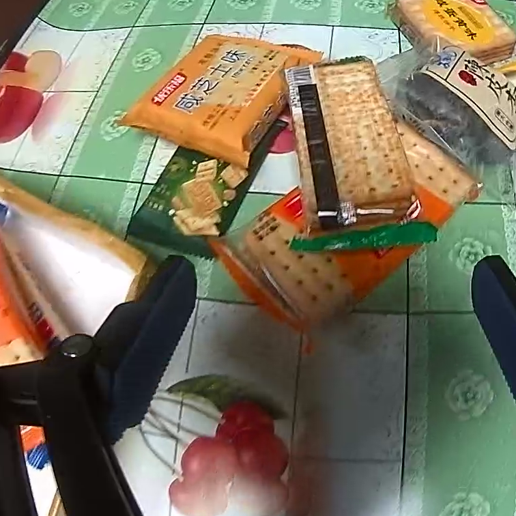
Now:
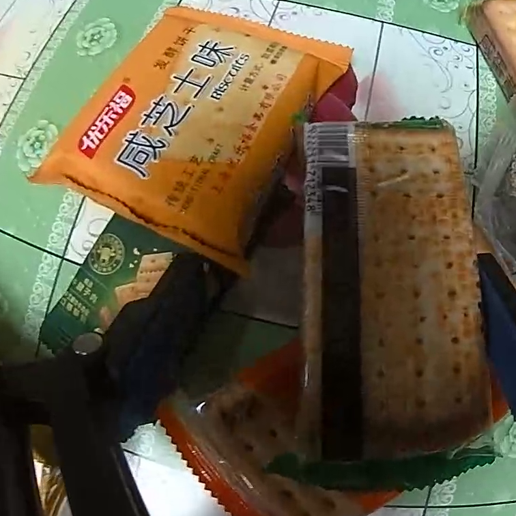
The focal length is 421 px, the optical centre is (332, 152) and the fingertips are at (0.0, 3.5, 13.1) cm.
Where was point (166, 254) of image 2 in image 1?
[213, 160]
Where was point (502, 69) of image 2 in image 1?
[414, 37]
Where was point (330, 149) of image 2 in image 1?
[301, 77]
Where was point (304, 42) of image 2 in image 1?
[285, 47]
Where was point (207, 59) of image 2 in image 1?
[230, 58]
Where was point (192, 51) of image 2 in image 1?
[221, 55]
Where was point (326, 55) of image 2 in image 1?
[302, 55]
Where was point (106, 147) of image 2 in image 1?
[168, 100]
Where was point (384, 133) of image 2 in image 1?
[330, 66]
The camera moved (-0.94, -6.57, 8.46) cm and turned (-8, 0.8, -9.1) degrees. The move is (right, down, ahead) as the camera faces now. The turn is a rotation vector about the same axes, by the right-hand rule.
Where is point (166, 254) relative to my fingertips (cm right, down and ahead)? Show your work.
Same point in image 1: (213, 160)
Lens distortion: significant, but it mostly cancels in the depth
Corrected for the turn = (213, 160) rotated by (8, -0.8, 9.1) degrees = (210, 81)
Disparity in y = 81 - 254 = -173 px
Pixels from centre = 81 - 152 = -71 px
Depth = (focal length * move down - pixels from centre * move ahead) / disparity = (421 * (-6.57) - (-71) * 8.46) / (-173) = (-2765.97 - (-600.66)) / (-173) = -2165.31 / (-173) = 12.5 cm
Right of the camera ~ -5.3 cm
Down from the camera ~ 3.3 cm
Offset = (right, down, depth) - fingertips = (-5.3, 3.3, 12.5) - (0.0, 3.5, 13.1) = (-5.3, -0.2, -0.6) cm
If I closed now, would that point be between the fingertips? no
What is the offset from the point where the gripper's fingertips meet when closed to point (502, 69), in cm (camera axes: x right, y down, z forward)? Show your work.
Same point in image 1: (414, 37)
Lens distortion: significant, but it mostly cancels in the depth
Corrected for the turn = (414, 37) rotated by (8, -0.8, 9.1) degrees = (434, -13)
Disparity in y = -13 - 69 = -82 px
Pixels from centre = -13 - 152 = -165 px
Depth = (focal length * move down - pixels from centre * move ahead) / disparity = (421 * (-6.57) - (-165) * 8.46) / (-82) = (-2765.97 - (-1395.9)) / (-82) = -1370.07 / (-82) = 16.7 cm
Right of the camera ~ 7.3 cm
Down from the camera ~ -3.5 cm
Offset = (right, down, depth) - fingertips = (7.3, -3.5, 16.7) - (0.0, 3.5, 13.1) = (7.3, -7.0, 3.6) cm
If I closed now, would that point be between the fingertips? no
